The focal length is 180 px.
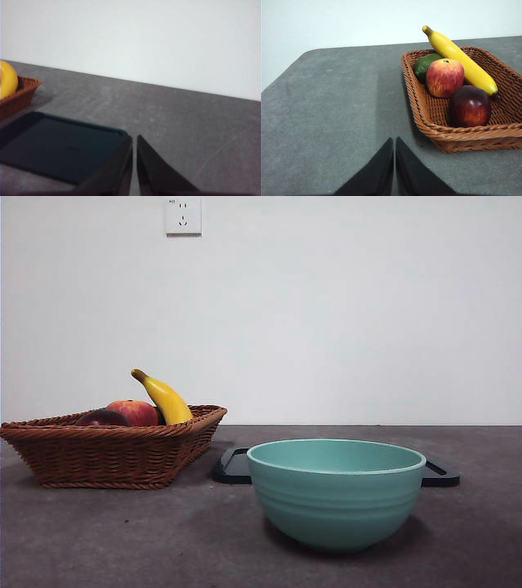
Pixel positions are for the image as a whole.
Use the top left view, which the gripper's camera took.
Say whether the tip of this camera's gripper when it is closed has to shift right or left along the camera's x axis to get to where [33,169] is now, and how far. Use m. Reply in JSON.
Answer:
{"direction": "left", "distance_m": 0.170}

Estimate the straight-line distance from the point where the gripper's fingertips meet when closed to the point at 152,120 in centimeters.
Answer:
38.4

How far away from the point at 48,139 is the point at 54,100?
190mm

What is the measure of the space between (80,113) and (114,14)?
1.342ft

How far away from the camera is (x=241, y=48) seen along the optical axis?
63.5cm

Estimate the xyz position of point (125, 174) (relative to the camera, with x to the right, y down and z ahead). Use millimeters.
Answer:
(-4, 36, 87)

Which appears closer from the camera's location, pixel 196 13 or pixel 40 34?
pixel 196 13

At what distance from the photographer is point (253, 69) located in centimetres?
65.1

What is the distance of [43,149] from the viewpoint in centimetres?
36.2

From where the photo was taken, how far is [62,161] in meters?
0.34

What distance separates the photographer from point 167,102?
0.61 m

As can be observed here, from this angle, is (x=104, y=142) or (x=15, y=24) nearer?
(x=104, y=142)

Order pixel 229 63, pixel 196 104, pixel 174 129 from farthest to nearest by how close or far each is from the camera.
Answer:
pixel 229 63 > pixel 196 104 > pixel 174 129

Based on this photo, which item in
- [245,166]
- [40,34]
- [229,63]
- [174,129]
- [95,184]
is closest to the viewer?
[95,184]

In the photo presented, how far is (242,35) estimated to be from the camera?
62.2 cm

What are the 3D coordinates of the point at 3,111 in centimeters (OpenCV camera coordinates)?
(-30.4, 3.1, 43.1)

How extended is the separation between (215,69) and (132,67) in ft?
1.03

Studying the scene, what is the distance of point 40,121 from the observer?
1.465ft

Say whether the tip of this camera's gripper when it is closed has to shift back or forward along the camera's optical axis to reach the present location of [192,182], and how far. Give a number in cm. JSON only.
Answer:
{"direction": "forward", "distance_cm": 20.4}

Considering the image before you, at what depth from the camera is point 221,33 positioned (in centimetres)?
63.2

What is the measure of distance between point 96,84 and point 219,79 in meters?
0.47

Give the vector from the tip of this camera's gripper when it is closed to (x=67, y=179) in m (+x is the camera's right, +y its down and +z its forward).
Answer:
(-0.108, 0.104, 0.177)

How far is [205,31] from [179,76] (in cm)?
18.3

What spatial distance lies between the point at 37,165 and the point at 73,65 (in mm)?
564

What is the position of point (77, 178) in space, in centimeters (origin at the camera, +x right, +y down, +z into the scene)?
(-9.4, 13.5, 30.8)

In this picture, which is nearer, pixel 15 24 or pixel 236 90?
pixel 236 90

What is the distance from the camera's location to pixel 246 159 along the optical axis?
394 millimetres
